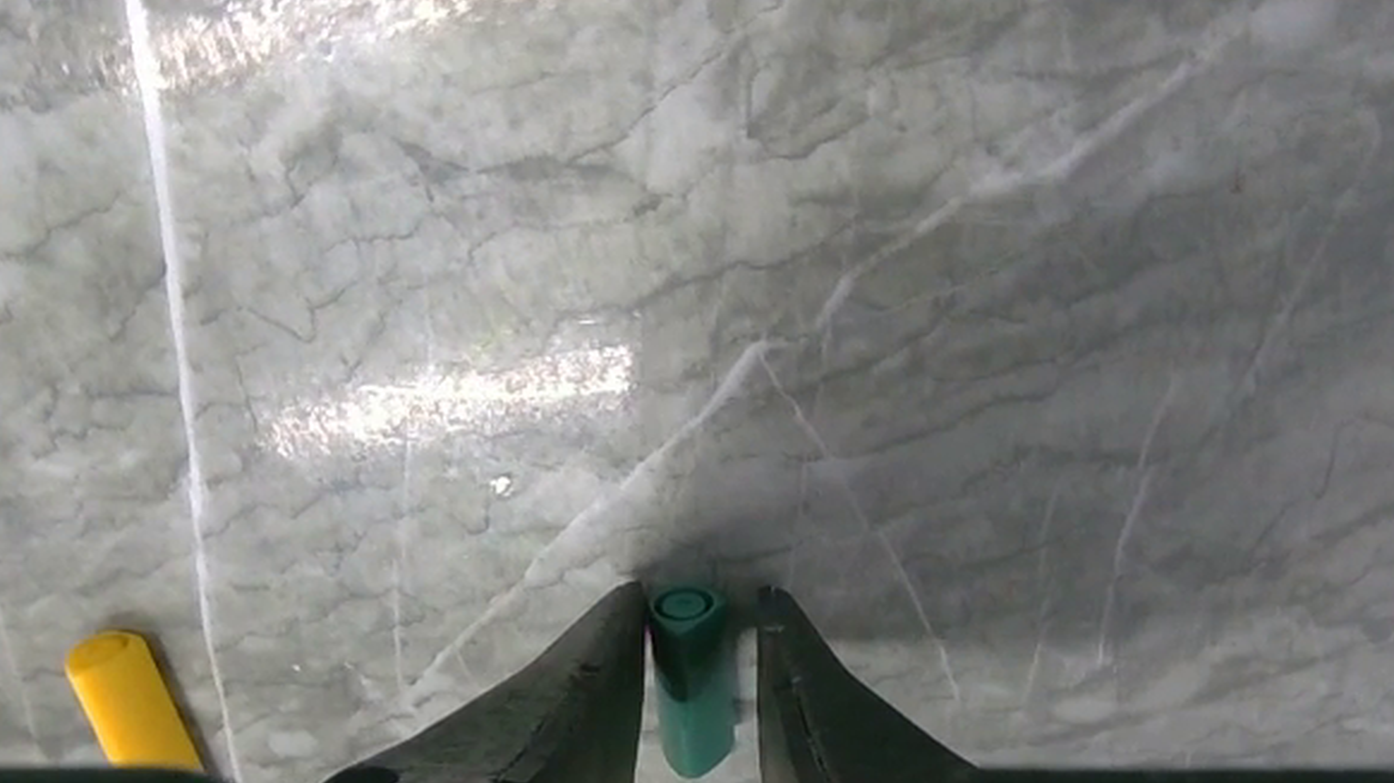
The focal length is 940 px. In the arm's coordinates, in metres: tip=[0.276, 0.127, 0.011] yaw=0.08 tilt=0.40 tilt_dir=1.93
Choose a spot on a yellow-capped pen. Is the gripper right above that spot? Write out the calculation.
Yellow-capped pen: at (113, 669)
Spot straight below the gripper: (696, 613)
Gap right in the image: about -0.099 m
Gap up in the image: about -0.014 m
Image right, in the arm's axes = (cos(yaw), sin(yaw)) = (cos(0.08), sin(0.08)) = (0.997, 0.080)
Image up, in the arm's axes = (-sin(yaw), cos(yaw)) = (-0.080, 0.997)
Move = gap right * image right + gap up * image up = -0.099 * (0.997, 0.080) + (-0.014) * (-0.080, 0.997) = (-0.098, -0.022) m
Target = tip + move = (0.276, 0.127) + (-0.098, -0.022) = (0.178, 0.105) m
Length of the move = sqrt((-0.098)^2 + (-0.022)^2) = 0.100 m
Lined up (within 0.02 m)? 0.100 >= 0.02, so no
